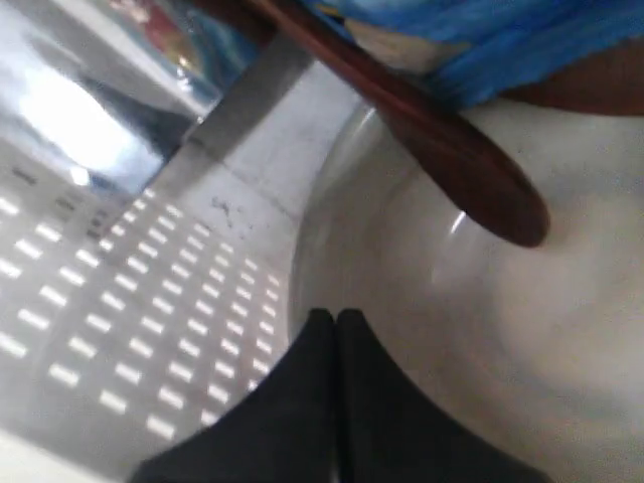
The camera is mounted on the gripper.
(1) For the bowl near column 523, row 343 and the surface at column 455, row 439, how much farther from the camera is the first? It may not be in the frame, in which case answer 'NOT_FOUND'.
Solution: 4.5 inches
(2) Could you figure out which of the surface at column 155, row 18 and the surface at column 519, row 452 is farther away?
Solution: the surface at column 519, row 452
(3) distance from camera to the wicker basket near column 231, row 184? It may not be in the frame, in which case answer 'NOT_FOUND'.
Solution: NOT_FOUND
